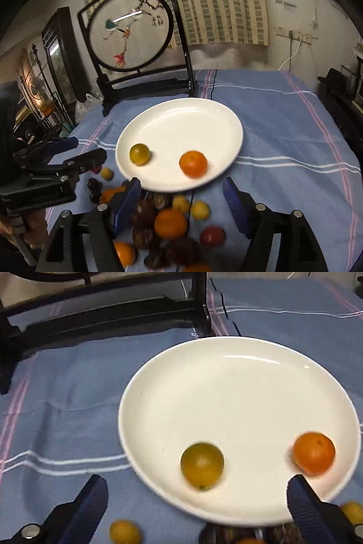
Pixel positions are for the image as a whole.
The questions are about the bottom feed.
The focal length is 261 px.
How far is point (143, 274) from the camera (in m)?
0.345
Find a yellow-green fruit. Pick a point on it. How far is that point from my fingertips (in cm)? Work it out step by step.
Where the fingertips would meet: at (195, 477), depth ≈ 13.1 cm
Yellow-green fruit: at (201, 465), depth ≈ 20.8 cm
Ahead = object depth - fingertip depth = 20.8 - 13.1 = 7.7 cm
Right of the fingertips ≈ 0.5 cm
Down from the fingertips ≈ 1.0 cm
Straight-line distance = sqrt(ahead^2 + right^2 + down^2) = sqrt(7.7^2 + 0.5^2 + 1.0^2) = 7.8 cm
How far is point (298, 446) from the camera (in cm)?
22.3
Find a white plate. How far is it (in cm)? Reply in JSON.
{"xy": [242, 368], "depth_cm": 33.7}
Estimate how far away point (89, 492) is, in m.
0.095
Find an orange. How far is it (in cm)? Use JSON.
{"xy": [313, 452], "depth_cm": 21.5}
